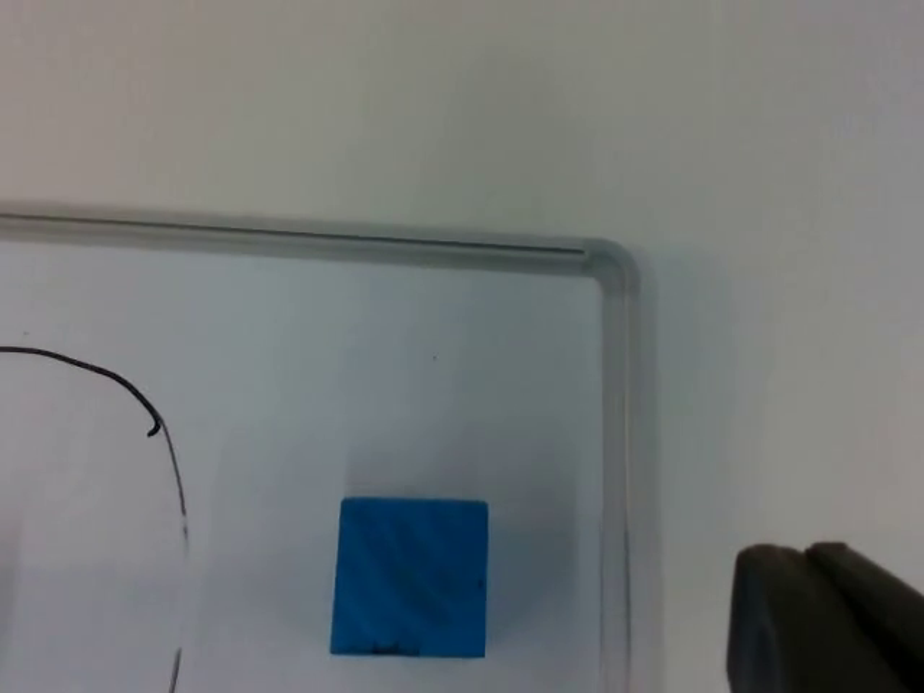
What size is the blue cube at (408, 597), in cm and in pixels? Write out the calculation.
True size: about 4.8 cm
Edges: (407, 656), (411, 500)
Size in pixels = sqrt((411 - 407)^2 + (656 - 500)^2) = 156 px
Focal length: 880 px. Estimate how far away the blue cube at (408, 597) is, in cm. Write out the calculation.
Distance = focal length * true size / size in pixels = 880 * 4.8 / 156 = 27.1 cm
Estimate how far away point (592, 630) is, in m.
0.325
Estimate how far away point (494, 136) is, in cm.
39.1
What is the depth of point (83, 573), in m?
0.323
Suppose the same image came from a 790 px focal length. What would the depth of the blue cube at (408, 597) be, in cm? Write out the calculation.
Distance = focal length * true size / size in pixels = 790 * 4.8 / 156 = 24.3 cm
